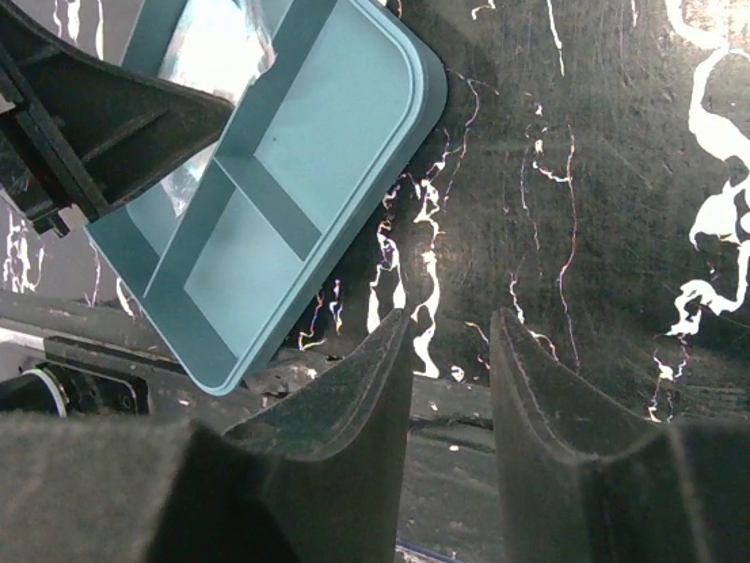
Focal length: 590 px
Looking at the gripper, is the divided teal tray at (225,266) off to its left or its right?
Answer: Pretty sure it's left.
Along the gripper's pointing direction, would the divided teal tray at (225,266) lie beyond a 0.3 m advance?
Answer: No.
